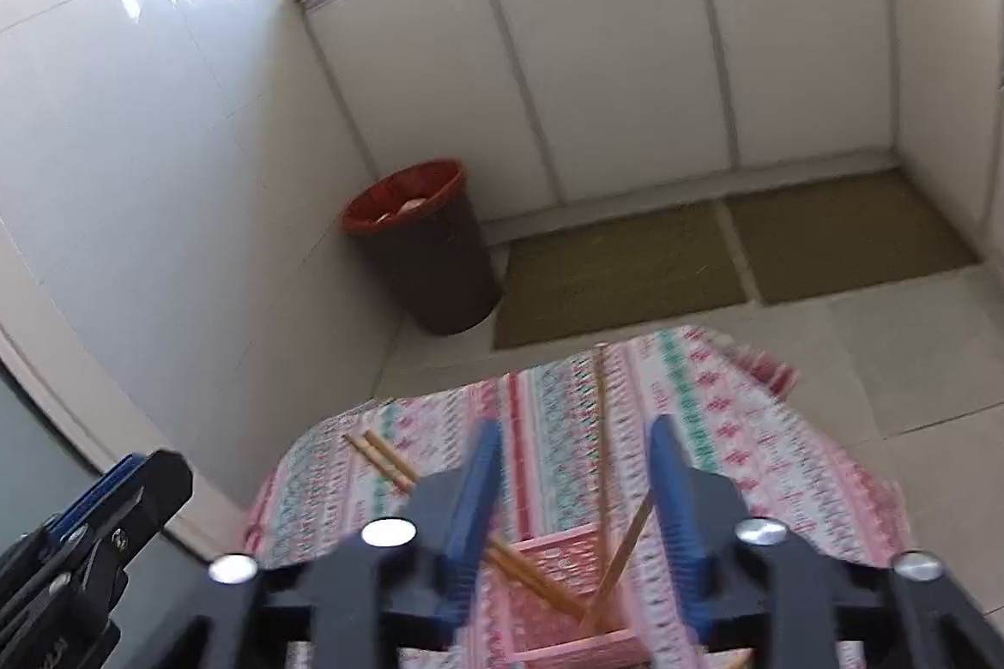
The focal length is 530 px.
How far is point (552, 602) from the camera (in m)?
0.286
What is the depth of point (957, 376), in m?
0.663
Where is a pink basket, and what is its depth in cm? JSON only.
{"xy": [540, 636], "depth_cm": 26.2}
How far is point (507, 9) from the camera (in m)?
0.904
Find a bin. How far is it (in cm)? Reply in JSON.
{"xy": [415, 230], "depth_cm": 91.1}
